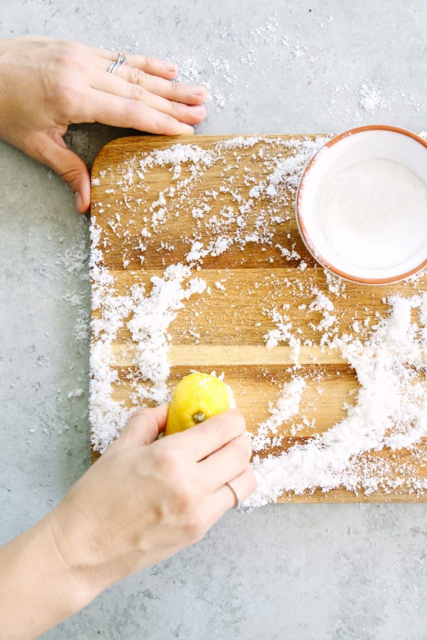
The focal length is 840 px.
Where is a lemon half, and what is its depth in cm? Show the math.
Pixel: (197, 401)
Opposite edges: (164, 430), (224, 382)
Apparent size = sqrt((224 - 164)^2 + (430 - 382)^2) = 77 px
Actual size ≈ 5.7 cm
Depth = focal length * actual size / apparent size = 840 * 5.7 / 77 = 62.2 cm
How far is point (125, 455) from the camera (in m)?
0.585
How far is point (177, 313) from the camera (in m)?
0.677
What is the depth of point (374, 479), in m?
0.659
